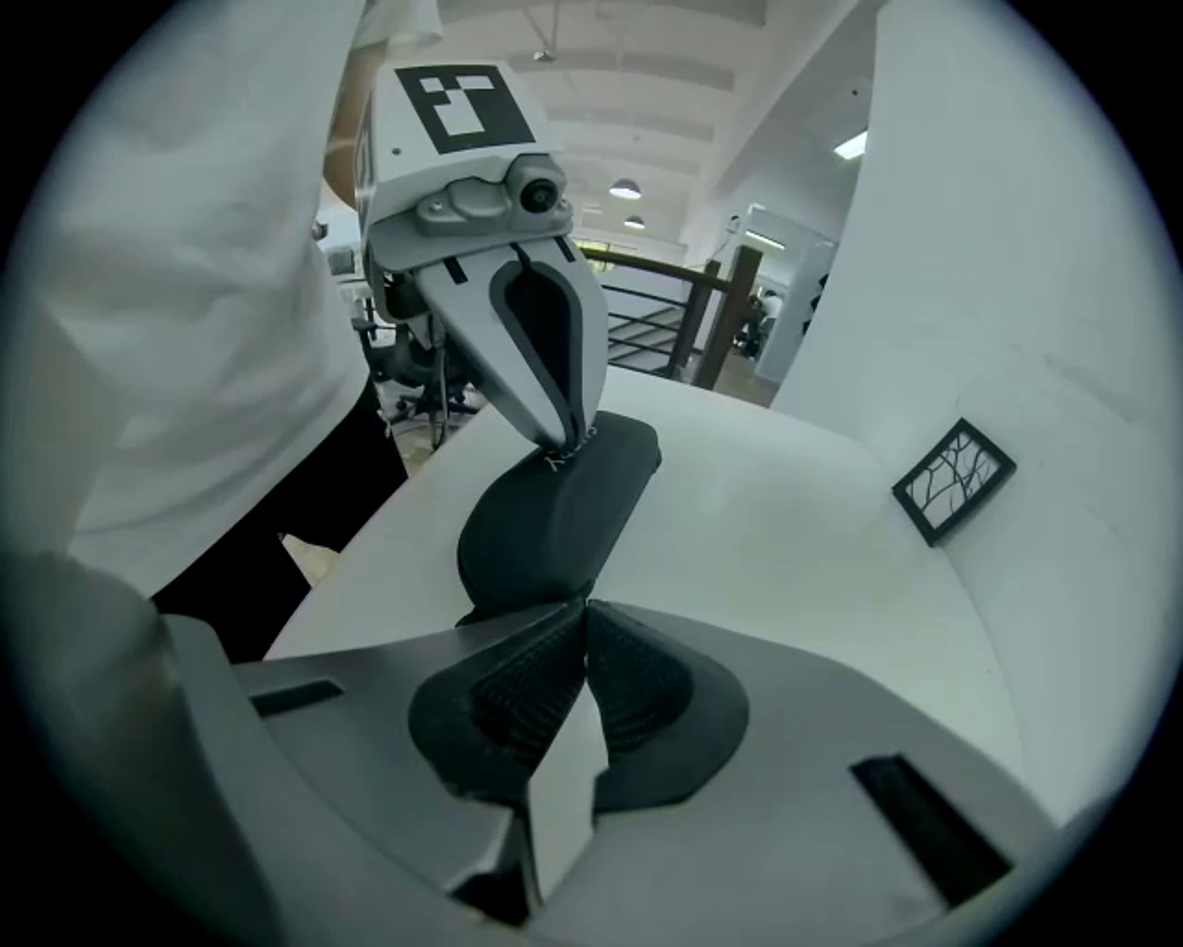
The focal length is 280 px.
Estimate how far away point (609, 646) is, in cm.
9.1
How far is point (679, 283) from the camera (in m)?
1.81
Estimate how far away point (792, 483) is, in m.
0.27
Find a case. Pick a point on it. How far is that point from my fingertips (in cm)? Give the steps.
Where the fingertips would meet: at (573, 598), depth ≈ 10.7 cm
Case: at (553, 518), depth ≈ 13.0 cm
Ahead = object depth - fingertip depth = 13.0 - 10.7 = 2.3 cm
Right of the fingertips ≈ -1.1 cm
Down from the fingertips ≈ -2.9 cm
Total distance = sqrt(ahead^2 + right^2 + down^2) = sqrt(2.3^2 + (-1.1)^2 + (-2.9)^2) = 3.9 cm
